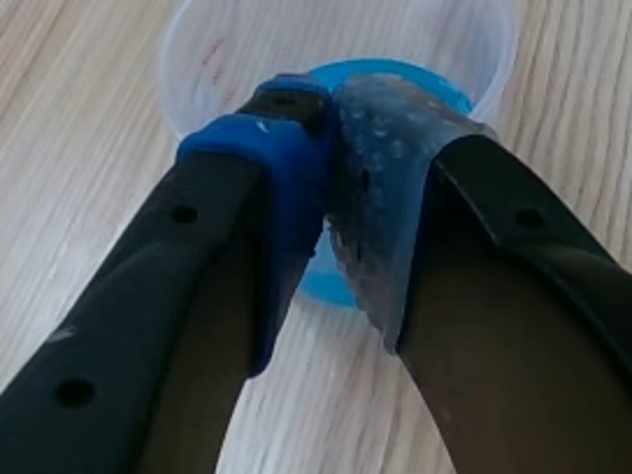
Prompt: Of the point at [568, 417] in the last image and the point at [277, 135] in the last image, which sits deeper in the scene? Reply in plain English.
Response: It would be the point at [277, 135] in the last image.

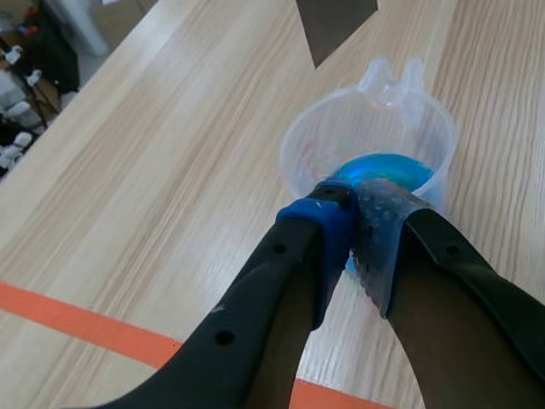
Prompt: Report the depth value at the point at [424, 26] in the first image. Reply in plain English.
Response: Looks like 26.9 centimeters.

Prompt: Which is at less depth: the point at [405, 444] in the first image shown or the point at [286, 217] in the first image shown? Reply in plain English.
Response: The point at [286, 217] in the first image shown, by the look of it.

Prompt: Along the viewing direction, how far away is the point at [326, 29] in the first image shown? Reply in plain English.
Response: Depth: 27.8 centimeters.

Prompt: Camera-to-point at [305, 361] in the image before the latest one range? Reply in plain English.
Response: Depth: 28.2 centimeters.

